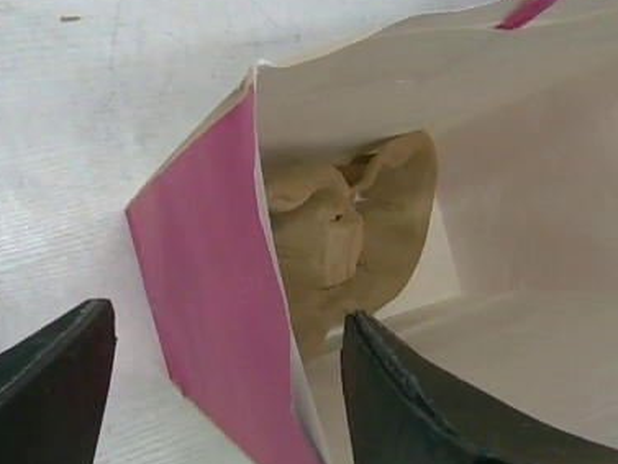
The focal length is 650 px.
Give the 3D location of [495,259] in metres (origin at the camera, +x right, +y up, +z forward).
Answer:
(0.117, -0.018, 0.418)

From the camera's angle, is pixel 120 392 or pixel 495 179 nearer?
pixel 120 392

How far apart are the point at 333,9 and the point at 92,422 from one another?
1.239ft

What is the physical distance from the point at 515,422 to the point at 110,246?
324mm

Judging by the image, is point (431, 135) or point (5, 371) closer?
point (5, 371)

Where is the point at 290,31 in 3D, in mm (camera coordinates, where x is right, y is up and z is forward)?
(-13, 133, 433)

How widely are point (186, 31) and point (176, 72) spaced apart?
0.028 metres

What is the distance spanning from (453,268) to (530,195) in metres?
0.095

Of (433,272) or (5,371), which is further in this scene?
(433,272)

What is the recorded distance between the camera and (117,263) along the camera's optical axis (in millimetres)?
375

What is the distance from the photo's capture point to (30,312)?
354 millimetres

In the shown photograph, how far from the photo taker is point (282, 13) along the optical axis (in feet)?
1.419

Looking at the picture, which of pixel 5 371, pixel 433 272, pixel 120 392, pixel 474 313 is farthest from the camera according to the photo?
pixel 433 272

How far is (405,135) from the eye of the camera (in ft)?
1.217

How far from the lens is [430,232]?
0.454 metres

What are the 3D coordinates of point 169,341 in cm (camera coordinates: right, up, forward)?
(-7.4, -5.9, 33.8)

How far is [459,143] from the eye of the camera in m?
0.418

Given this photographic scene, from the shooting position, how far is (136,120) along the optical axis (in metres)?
0.389

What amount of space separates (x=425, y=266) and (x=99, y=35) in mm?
260

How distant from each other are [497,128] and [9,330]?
11.87 inches

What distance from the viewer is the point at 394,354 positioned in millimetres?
111

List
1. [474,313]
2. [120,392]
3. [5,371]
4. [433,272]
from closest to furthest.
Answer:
1. [5,371]
2. [120,392]
3. [474,313]
4. [433,272]

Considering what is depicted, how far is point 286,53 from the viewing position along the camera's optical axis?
0.431 metres
